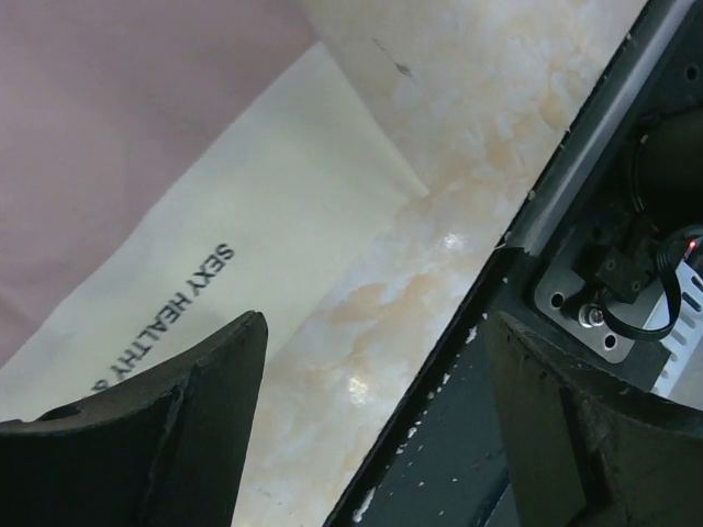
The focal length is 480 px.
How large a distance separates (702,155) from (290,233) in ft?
0.584

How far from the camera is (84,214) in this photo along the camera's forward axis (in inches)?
7.23

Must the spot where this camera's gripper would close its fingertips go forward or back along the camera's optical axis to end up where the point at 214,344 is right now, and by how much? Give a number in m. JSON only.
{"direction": "back", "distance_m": 0.034}

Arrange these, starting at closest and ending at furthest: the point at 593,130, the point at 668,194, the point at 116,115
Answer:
the point at 116,115 → the point at 668,194 → the point at 593,130

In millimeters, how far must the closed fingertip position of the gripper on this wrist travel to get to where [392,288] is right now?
70

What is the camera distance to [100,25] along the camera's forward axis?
0.180 m

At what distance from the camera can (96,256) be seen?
18.6cm

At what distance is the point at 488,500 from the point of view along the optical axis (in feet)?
0.773

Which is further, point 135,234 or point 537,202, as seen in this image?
point 537,202

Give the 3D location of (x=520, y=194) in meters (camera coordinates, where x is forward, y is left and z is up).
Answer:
(0.230, -0.083, 0.034)

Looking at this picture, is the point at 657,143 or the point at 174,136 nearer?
the point at 174,136

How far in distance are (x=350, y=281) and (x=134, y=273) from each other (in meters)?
0.088

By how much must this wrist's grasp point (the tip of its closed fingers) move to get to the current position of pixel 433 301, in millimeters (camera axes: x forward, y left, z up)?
(74, -31, 1)

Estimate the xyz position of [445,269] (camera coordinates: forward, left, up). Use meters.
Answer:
(0.223, -0.045, -0.003)

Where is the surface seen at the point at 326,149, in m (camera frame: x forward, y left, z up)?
(0.204, 0.010, 0.049)

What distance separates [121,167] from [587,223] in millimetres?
210

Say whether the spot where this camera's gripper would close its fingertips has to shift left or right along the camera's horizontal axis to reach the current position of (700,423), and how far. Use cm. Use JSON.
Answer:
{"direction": "right", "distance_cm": 4.7}

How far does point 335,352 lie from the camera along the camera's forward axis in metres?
0.213

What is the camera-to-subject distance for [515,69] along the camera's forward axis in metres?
0.223

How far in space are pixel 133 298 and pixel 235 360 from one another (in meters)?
0.093

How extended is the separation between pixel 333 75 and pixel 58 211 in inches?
4.74

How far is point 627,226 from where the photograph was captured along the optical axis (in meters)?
0.234

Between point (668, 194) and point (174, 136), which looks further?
point (668, 194)

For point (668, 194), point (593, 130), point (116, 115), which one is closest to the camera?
point (116, 115)

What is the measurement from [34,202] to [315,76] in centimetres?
11.8

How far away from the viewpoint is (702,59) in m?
0.241

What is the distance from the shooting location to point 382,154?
0.691ft
